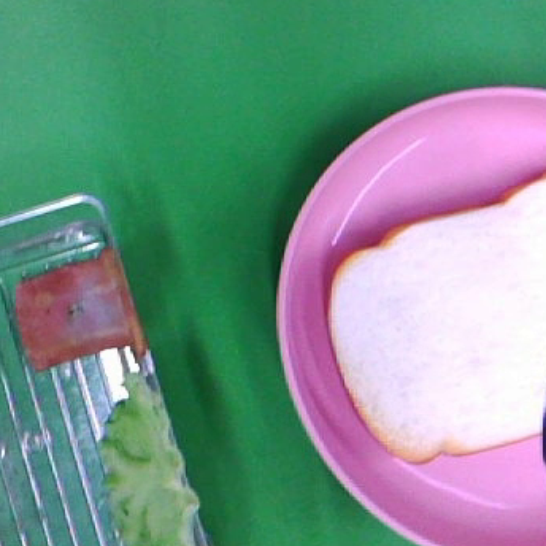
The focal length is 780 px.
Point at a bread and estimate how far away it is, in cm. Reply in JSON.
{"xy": [449, 315], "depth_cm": 33.9}
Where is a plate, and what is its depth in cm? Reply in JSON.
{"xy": [449, 153], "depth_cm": 36.8}
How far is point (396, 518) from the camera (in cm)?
32.7
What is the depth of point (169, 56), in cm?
38.1
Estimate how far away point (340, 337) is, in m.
0.34
